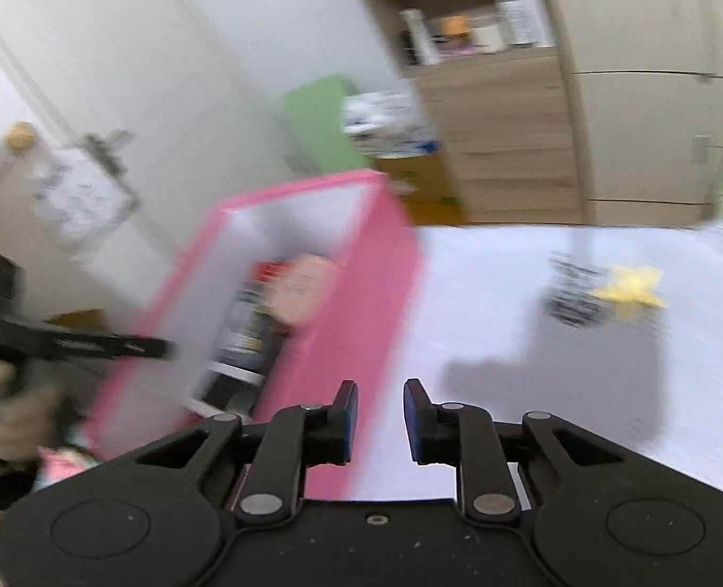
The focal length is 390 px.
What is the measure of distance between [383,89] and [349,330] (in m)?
1.419

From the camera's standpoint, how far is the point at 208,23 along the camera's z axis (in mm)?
1310

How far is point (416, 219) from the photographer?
1.514 metres

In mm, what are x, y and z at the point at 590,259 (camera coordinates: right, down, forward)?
(187, -29, 283)

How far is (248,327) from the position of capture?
401 mm

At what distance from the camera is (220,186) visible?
149.2cm

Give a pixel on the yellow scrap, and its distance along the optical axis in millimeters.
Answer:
(631, 289), 249 millimeters

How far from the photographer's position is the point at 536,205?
1193 millimetres

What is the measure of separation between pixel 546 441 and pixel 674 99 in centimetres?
105.8

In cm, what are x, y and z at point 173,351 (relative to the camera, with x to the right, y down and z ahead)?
(-19.1, 5.7, 36.2)

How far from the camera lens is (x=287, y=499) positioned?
0.058 meters

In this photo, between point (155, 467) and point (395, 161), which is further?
point (395, 161)

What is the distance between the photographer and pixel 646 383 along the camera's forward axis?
0.679 feet

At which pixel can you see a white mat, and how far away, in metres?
(580, 376), 0.234 metres

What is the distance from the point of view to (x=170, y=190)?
51.39 inches

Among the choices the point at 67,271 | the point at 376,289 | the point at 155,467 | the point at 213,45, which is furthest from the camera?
the point at 213,45

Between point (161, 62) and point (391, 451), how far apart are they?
5.211 ft

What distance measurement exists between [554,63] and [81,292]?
153.2cm

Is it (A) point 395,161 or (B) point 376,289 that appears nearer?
(B) point 376,289
